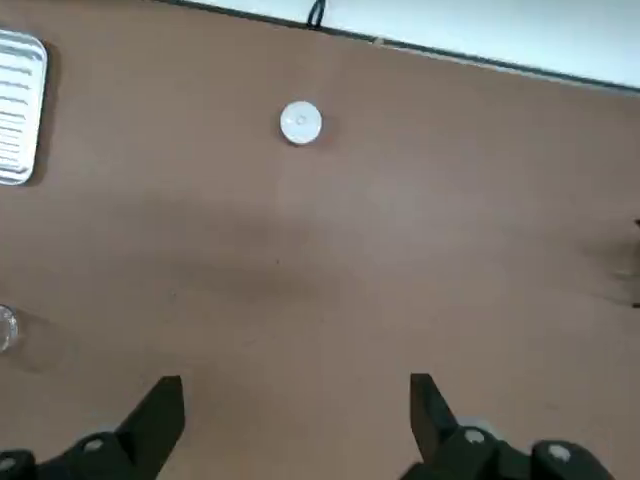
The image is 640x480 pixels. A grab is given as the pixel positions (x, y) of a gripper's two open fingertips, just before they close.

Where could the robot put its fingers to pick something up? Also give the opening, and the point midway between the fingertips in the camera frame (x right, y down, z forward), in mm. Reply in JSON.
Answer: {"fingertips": [[276, 134], [327, 119]], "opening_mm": 71, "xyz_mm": [-25, -150, 509]}

